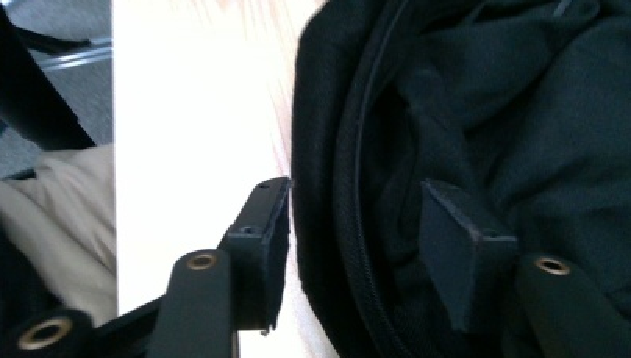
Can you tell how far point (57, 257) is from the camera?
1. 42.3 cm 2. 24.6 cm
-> 2
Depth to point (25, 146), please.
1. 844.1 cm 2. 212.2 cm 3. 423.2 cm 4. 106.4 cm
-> 4
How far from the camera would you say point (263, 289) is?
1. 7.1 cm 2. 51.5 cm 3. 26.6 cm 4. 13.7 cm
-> 1
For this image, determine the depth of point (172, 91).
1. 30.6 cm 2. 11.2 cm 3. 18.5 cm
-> 3
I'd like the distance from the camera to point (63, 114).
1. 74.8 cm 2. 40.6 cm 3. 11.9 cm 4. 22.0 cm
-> 2
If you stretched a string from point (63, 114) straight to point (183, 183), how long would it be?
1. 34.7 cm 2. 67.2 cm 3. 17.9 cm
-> 1
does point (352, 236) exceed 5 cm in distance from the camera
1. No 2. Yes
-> 2
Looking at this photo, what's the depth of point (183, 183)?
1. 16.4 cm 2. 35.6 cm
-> 1
